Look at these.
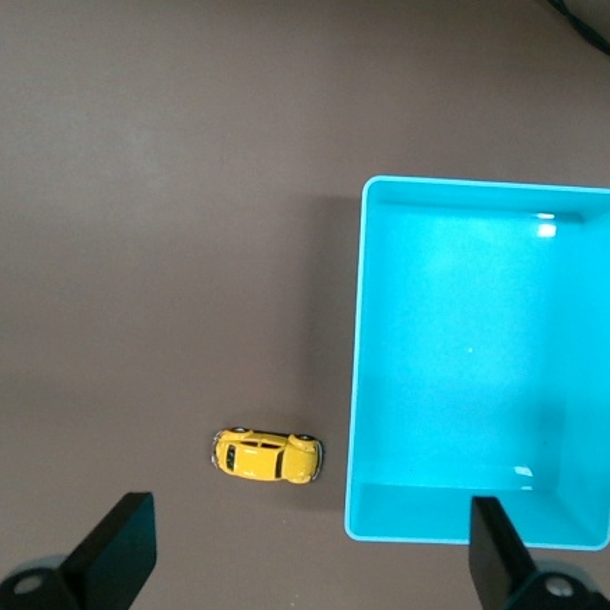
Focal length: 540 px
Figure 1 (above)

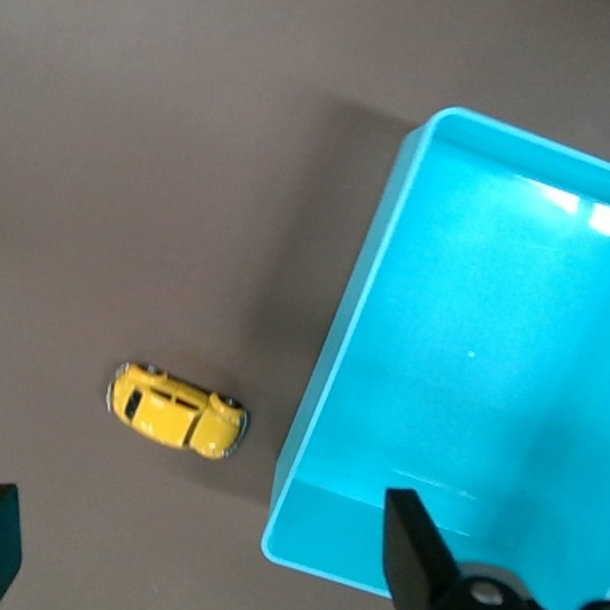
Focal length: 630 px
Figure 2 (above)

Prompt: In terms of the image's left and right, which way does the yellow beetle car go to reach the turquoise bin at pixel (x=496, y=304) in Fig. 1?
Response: right

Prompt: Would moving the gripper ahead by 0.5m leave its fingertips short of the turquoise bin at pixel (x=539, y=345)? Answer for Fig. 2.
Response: no

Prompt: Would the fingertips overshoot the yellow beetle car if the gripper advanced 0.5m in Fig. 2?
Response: yes

